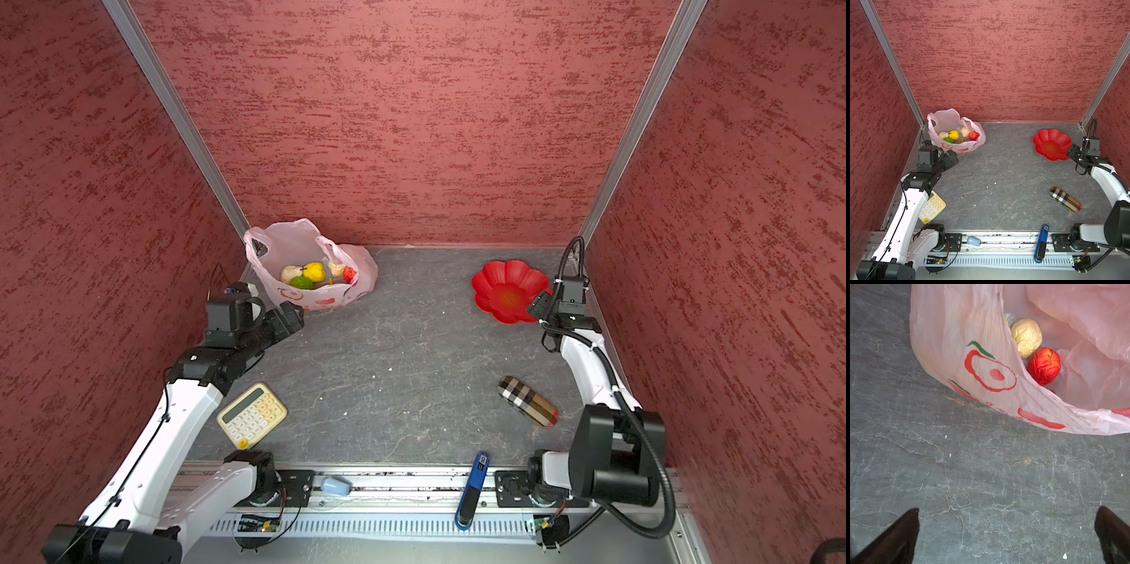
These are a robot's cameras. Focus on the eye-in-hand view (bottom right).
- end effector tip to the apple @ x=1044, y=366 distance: 317 millimetres
